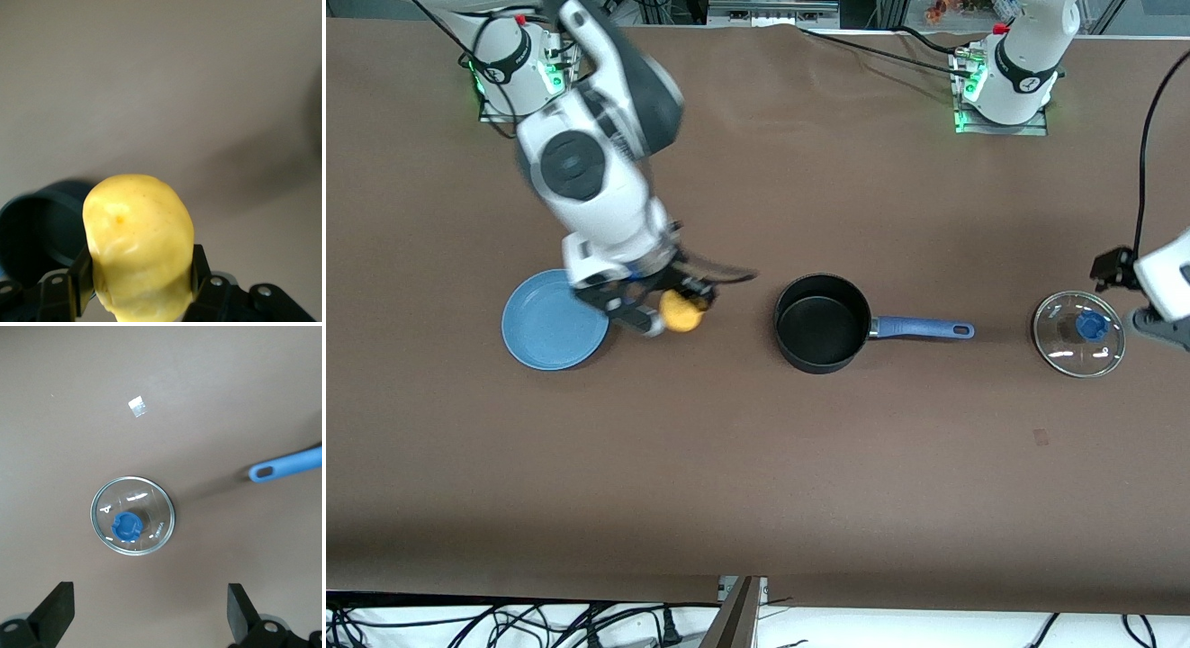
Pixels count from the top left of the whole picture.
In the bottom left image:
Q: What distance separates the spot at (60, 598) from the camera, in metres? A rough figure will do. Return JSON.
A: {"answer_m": 0.13}
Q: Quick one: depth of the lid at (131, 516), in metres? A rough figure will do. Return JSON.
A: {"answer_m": 0.49}
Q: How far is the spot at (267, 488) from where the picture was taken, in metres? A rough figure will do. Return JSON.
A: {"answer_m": 0.49}
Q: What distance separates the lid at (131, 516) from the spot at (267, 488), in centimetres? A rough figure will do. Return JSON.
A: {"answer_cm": 26}
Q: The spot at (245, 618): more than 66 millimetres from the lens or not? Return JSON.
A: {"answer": true}
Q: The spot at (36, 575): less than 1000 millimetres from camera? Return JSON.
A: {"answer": true}
